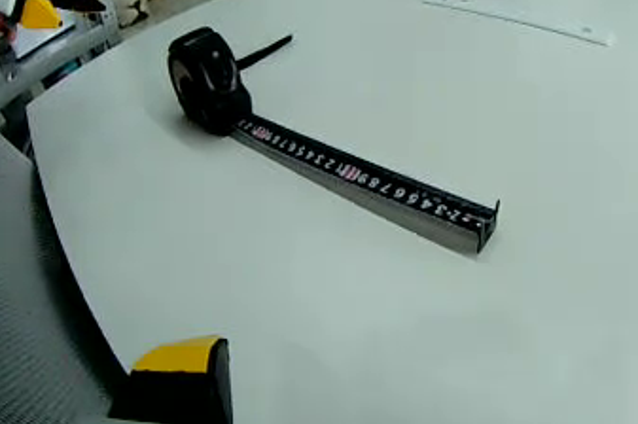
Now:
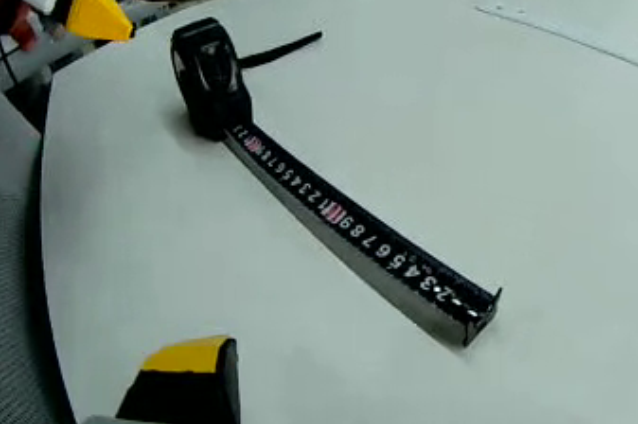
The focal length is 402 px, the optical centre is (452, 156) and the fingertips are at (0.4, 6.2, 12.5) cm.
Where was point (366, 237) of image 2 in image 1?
[382, 186]
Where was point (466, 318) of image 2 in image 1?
[476, 230]
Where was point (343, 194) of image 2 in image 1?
[355, 156]
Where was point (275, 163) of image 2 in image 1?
[286, 144]
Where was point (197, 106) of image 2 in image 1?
[200, 108]
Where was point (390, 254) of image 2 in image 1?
[406, 194]
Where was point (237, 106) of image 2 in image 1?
[238, 103]
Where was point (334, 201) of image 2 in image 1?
[348, 164]
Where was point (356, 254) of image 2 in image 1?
[378, 200]
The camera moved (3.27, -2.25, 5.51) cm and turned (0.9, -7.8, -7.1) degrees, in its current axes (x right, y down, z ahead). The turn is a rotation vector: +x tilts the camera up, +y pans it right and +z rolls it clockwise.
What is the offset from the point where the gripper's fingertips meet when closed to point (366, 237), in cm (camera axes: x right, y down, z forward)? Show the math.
Same point in image 1: (382, 186)
Lens distortion: small
Without the rotation = (382, 186) rotated by (-0.9, 7.8, 7.1) degrees = (434, 186)
Parallax in x = 434 - 366 = 68 px
Pixels from centre = 434 - 452 = -18 px
Depth = (focal length * move right - pixels from centre * move ahead) / parallax = (402 * 3.27 - (-18) * 5.51) / 68 = (1314.54 - (-99.18)) / 68 = 1413.72 / 68 = 20.8 cm
Right of the camera: about -4.6 cm
Down from the camera: about 4.3 cm
From the fingertips = (right, down, depth) - fingertips = (-4.6, 4.3, 20.8) - (0.4, 6.2, 12.5) = (-5.0, -1.9, 8.3) cm
If I closed now, would that point be between the fingertips? no
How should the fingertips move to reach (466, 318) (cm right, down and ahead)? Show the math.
Same point in image 1: (476, 230)
Lens distortion: too large to triangulate
Estimated depth: about 16.4 cm
Right of the camera: about 0.6 cm
Down from the camera: about 7.0 cm
From the fingertips = (right, down, depth) - fingertips = (0.6, 7.0, 16.4) - (0.4, 6.2, 12.5) = (0.2, 0.8, 3.9) cm
If I closed now, would that point be between the fingertips? no
